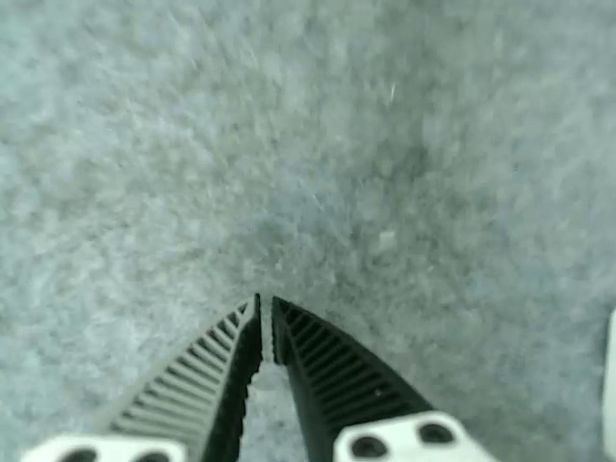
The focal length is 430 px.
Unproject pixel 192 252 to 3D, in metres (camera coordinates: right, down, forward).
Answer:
(-0.033, 0.007, 0.127)

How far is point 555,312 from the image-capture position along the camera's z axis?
13.1 cm

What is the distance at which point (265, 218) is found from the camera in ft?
0.42

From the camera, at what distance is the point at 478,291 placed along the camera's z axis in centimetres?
13.0

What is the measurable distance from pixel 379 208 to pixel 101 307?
3.39 inches

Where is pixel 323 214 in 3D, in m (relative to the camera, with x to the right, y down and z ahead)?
(0.005, -0.005, 0.128)

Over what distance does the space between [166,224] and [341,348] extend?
6.2cm

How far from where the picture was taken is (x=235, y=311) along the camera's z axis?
0.11 metres

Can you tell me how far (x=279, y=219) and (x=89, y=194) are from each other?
55 mm

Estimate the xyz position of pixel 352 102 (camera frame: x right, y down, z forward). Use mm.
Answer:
(14, -37, 127)

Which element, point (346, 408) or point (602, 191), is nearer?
point (346, 408)

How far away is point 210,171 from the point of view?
0.13m

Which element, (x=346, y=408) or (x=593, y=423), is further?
(x=593, y=423)

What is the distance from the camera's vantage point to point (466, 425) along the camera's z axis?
0.433 feet

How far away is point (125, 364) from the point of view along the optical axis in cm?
12.7

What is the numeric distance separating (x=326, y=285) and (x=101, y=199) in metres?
0.07

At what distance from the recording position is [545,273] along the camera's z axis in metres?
0.13

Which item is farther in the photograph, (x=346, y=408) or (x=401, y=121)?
(x=401, y=121)

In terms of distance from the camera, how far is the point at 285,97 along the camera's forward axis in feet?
0.41

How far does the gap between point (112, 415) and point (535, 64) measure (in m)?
0.14

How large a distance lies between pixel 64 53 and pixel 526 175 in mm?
138
